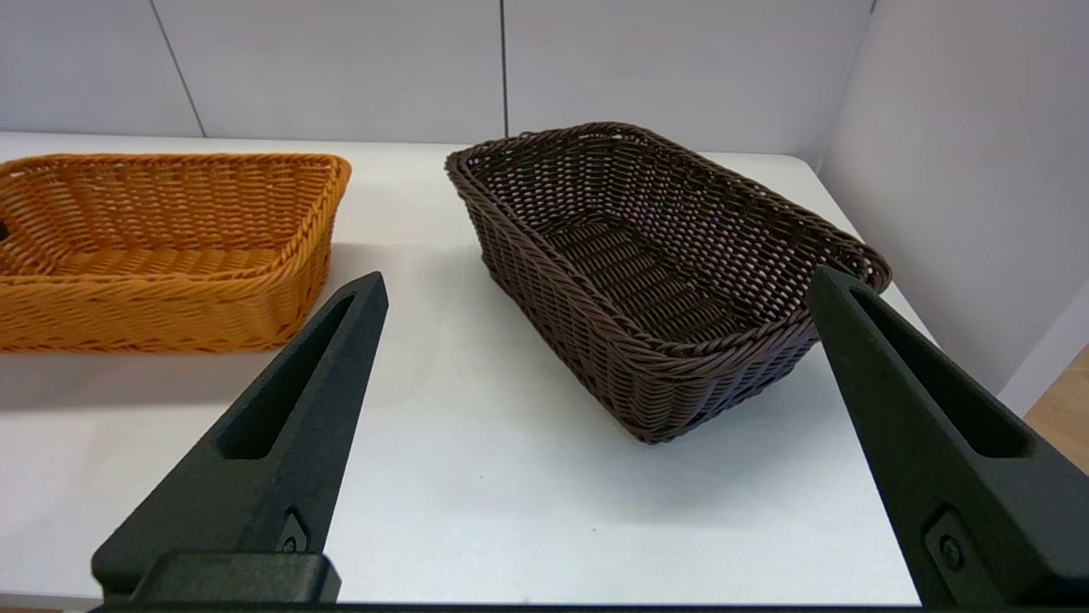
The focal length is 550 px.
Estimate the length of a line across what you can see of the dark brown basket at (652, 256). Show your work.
True size ≈ 18.9 cm
Edge pixels: (540, 332), (726, 170)
Size in pixels = √((726 - 540)² + (332 - 170)²) = 247 px
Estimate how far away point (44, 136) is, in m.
0.699
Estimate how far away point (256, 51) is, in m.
0.620
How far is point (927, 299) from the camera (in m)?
0.458
